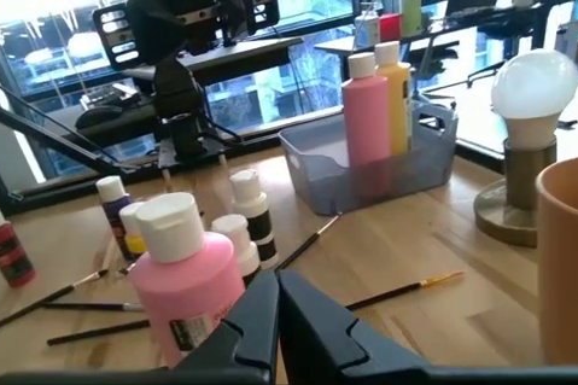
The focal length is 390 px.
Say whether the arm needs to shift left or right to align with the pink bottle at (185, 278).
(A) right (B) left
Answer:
B
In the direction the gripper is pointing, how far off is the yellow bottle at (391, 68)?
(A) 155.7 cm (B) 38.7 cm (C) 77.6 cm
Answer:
B
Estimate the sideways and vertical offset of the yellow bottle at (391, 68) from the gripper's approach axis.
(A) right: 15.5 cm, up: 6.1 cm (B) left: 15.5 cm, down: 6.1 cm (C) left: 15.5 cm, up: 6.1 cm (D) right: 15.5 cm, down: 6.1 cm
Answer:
A
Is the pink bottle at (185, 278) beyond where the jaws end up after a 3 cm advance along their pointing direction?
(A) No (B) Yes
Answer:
B
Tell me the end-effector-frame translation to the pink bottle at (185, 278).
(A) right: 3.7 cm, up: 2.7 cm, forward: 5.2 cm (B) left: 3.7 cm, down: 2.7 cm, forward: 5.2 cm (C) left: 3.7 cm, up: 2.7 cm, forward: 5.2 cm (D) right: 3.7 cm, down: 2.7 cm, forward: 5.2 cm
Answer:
B
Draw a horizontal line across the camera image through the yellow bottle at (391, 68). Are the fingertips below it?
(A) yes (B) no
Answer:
A
